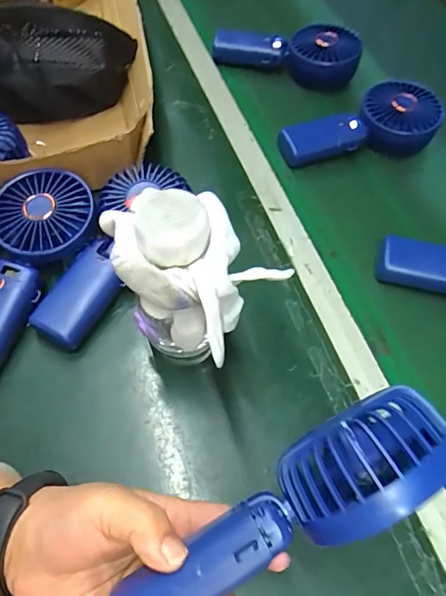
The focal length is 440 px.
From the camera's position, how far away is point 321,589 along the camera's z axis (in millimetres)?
285

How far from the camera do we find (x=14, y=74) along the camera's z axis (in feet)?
1.362

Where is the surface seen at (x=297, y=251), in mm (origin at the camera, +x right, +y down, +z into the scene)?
(72, -45, 426)

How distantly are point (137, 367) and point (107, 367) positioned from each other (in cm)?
2.4

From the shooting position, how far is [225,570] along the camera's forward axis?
0.650 feet

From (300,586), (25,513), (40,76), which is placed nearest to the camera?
(25,513)

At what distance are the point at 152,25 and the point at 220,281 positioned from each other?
19.19 inches

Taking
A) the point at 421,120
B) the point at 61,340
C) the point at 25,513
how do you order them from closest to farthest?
the point at 25,513
the point at 61,340
the point at 421,120

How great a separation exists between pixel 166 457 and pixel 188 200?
188mm

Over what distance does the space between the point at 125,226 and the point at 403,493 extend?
0.194m

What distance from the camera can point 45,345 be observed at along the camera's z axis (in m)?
0.359

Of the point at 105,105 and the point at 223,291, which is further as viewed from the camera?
the point at 105,105

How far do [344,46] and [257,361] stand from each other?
0.407 meters

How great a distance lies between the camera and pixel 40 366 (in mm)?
354

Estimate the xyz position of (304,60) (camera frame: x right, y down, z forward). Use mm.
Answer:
(101, -294, 543)

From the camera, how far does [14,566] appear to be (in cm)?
22.7

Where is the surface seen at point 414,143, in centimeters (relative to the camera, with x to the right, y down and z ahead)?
(20.8, -16.8, 47.6)

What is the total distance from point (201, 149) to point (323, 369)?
0.270 meters

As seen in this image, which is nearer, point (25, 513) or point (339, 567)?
point (25, 513)

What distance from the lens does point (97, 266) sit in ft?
1.196

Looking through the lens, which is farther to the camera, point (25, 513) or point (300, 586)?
point (300, 586)

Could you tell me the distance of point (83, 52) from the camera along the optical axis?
1.498ft

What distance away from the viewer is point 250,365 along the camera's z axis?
0.364 m
